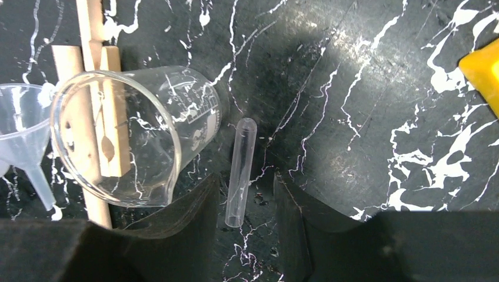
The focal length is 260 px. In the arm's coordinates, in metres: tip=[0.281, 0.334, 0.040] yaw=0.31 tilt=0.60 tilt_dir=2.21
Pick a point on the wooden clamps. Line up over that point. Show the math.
Wooden clamps: at (96, 88)
Spot straight below the gripper: (244, 160)
Error right in the picture ≈ -0.090 m
Error up in the picture ≈ 0.047 m
Picture right, in the arm's axes = (cos(yaw), sin(yaw)) = (cos(0.31), sin(0.31)) = (0.952, 0.305)
Picture up, in the arm's axes = (-sin(yaw), cos(yaw)) = (-0.305, 0.952)
Move = error right × picture right + error up × picture up = -0.090 × (0.952, 0.305) + 0.047 × (-0.305, 0.952) = (-0.100, 0.017) m
Goal = tip + move = (0.281, 0.334) + (-0.100, 0.017) = (0.181, 0.351) m
Distance to move = √((-0.100)² + 0.017²) = 0.101 m
Lined up to begin with (within 0.02 m)? 0.101 ≥ 0.02, so no
